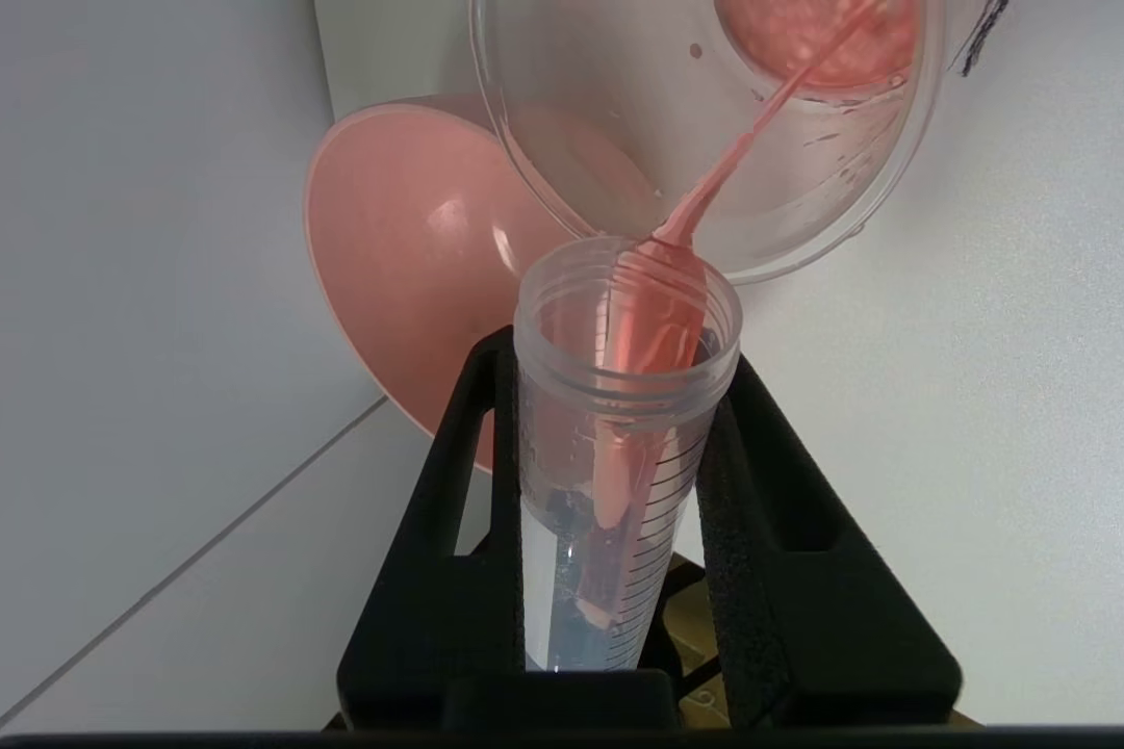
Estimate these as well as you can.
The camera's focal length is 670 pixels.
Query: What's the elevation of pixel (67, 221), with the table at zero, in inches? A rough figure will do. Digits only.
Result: 5
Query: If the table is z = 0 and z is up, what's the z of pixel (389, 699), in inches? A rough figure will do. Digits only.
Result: 8
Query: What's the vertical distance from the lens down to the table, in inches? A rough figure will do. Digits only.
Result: 8
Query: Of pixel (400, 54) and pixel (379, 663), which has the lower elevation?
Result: pixel (400, 54)
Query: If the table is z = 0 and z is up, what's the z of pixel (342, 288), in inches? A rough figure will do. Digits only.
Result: 3
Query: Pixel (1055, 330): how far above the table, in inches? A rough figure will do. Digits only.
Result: 0
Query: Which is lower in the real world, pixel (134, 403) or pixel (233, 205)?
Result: pixel (233, 205)
